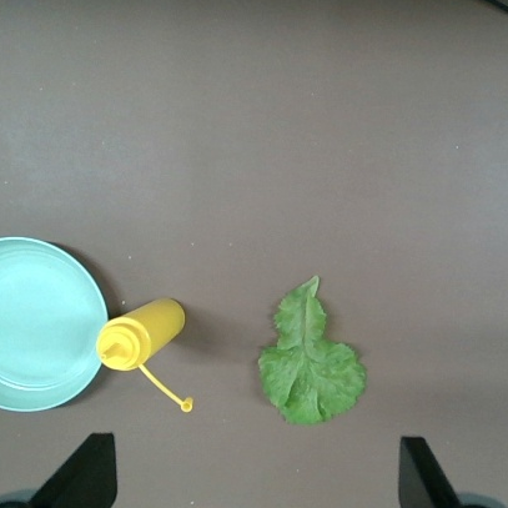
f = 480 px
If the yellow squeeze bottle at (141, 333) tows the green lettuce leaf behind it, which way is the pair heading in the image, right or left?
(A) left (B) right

(A)

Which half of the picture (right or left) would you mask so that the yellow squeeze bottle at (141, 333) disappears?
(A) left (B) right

(A)

